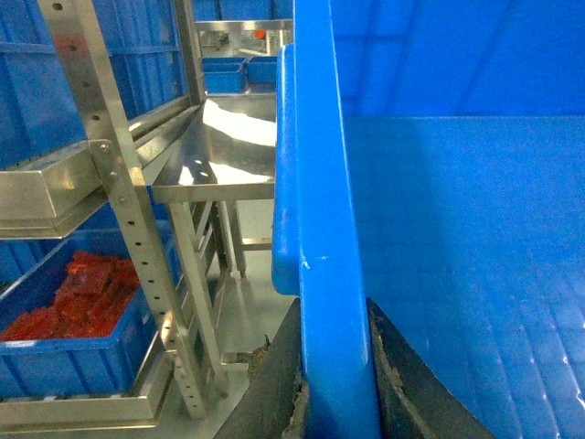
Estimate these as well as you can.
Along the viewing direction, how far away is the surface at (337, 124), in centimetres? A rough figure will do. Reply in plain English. Its depth is about 11 cm.
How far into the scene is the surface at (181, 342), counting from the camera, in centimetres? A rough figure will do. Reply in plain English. Close to 89 cm.
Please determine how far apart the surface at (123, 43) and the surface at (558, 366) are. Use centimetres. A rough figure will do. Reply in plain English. Looks like 97 cm.
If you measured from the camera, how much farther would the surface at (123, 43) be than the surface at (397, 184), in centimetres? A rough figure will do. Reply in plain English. Estimated 54 cm.
